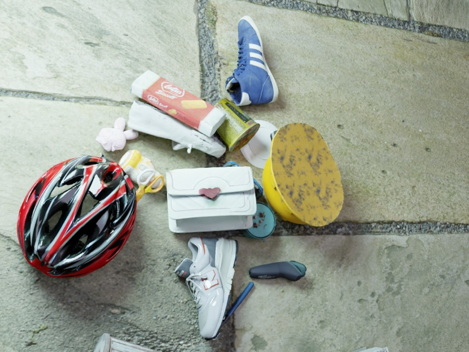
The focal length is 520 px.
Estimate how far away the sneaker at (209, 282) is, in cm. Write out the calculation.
Edge pixels: (223, 237), (205, 339)
Actual size parallel to the image plane ≈ 22.9 cm
Apparent size = √((223 − 205)² + (339 − 237)²) = 104 px
Distance = focal length × actual size / apparent size = 520 × 22.9 / 104 = 114.5 cm
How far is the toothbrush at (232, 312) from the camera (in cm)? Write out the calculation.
Edge pixels: (253, 282), (211, 339)
Actual size parallel to the image plane ≈ 16.3 cm
Apparent size = √((253 − 211)² + (339 − 282)²) = 71 px
Distance = focal length × actual size / apparent size = 520 × 16.3 / 71 = 119.4 cm
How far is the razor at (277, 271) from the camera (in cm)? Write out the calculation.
Edge pixels: (251, 268), (306, 271)
Actual size parallel to the image plane ≈ 13.2 cm
Apparent size = √((306 − 251)² + (271 − 268)²) = 55 px
Distance = focal length × actual size / apparent size = 520 × 13.2 / 55 = 124.8 cm
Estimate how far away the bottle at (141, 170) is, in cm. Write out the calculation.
Edge pixels: (126, 151), (158, 190)
Actual size parallel to the image plane ≈ 11.4 cm
Apparent size = √((158 − 126)² + (190 − 151)²) = 50 px
Distance = focal length × actual size / apparent size = 520 × 11.4 / 50 = 118.6 cm
